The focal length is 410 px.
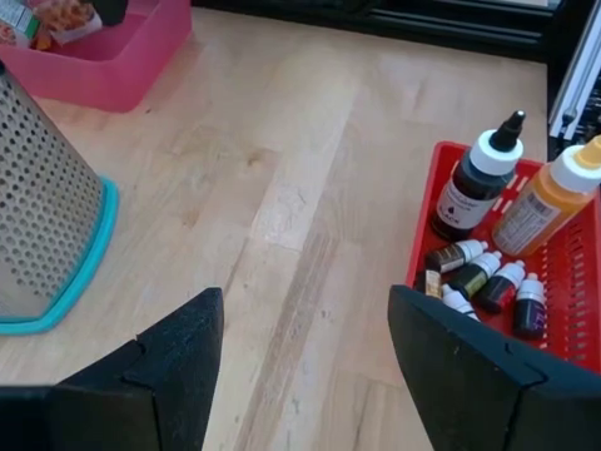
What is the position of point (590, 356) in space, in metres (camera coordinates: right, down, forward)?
(0.165, 0.075, 0.244)

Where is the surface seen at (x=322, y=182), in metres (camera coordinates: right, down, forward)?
(0.019, -0.038, 0.366)

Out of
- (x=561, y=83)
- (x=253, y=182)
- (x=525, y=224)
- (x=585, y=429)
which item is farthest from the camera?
(x=561, y=83)

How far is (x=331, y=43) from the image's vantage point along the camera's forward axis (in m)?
0.473

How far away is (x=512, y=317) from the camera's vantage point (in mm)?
296

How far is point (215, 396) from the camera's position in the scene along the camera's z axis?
0.267 metres

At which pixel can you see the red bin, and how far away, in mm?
(564,238), 306 mm

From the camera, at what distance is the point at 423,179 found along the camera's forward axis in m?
0.372

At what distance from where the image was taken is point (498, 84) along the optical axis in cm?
44.0

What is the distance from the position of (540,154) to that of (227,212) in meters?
0.291

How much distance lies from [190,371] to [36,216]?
243mm

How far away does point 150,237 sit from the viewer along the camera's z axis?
330mm

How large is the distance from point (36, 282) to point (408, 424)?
26.7cm

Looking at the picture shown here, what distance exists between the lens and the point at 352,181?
1.206 feet

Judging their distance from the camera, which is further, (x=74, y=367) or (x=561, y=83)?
(x=561, y=83)

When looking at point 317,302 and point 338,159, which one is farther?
point 338,159

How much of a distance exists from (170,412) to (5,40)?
18.58 inches

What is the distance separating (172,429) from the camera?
66 millimetres
